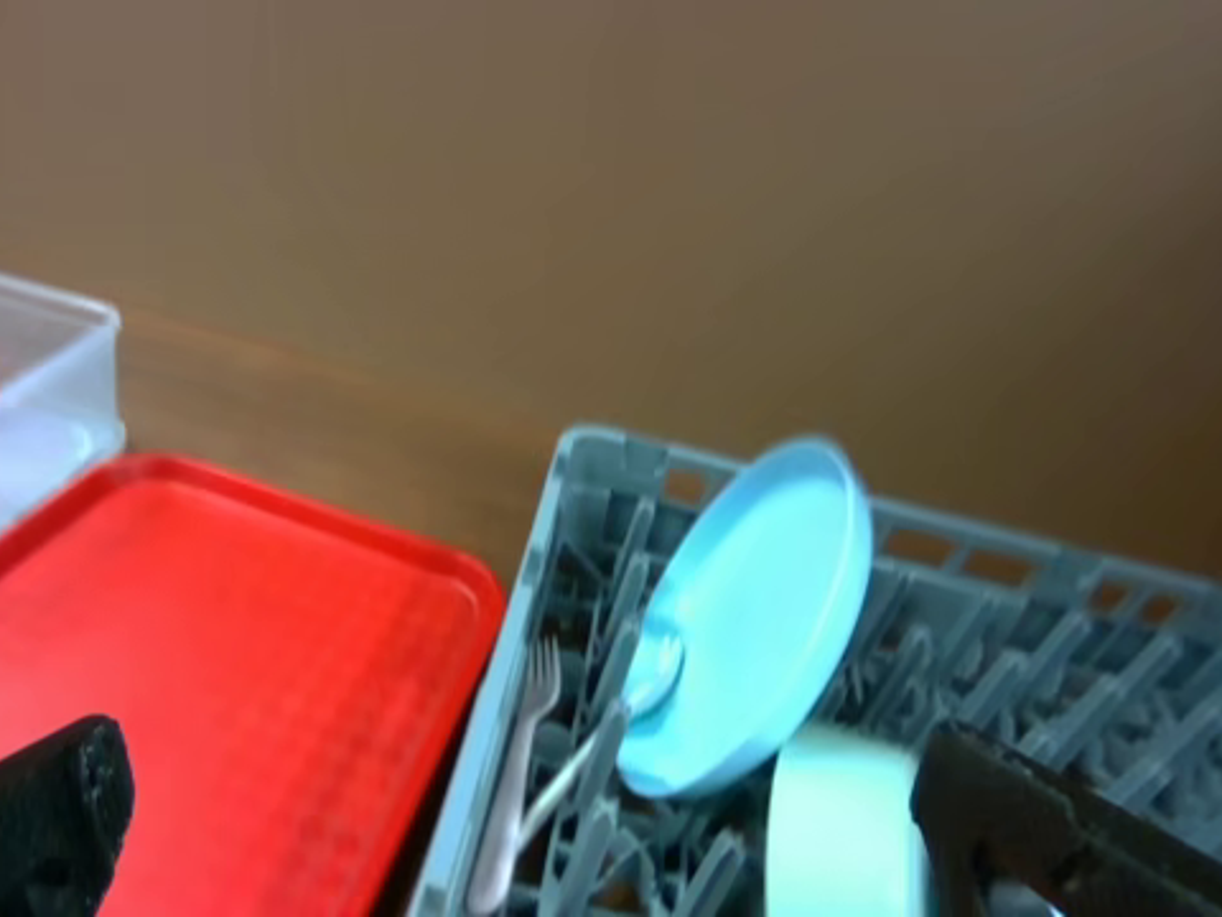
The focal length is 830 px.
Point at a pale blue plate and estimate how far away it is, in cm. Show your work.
Pixel: (762, 594)
Opposite edges: (663, 795), (836, 448)
Apparent span = sqrt((836 - 663)^2 + (795 - 448)^2) = 388 px
Physical span ≈ 17.4 cm
Distance from the camera = focal length * physical span / apparent span = 830 * 17.4 / 388 = 37.2 cm
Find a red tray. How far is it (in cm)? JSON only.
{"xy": [194, 607], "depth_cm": 49.1}
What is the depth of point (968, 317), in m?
0.593
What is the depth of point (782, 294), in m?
0.620
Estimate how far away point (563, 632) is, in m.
0.521
